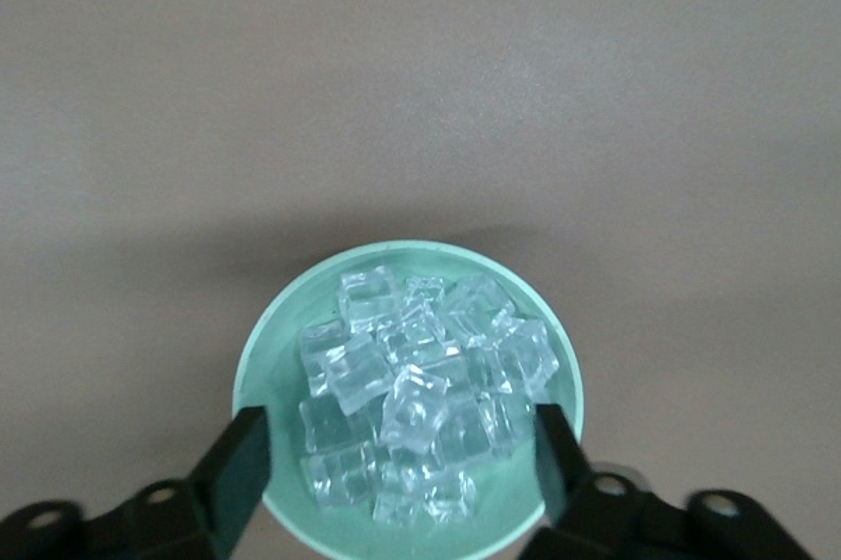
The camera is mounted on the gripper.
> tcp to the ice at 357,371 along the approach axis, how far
62 mm
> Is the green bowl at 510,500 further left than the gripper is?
no
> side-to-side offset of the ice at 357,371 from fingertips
22 mm to the left
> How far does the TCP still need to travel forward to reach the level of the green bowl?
50 mm
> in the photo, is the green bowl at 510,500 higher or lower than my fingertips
lower
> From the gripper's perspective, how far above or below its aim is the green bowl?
59 mm down
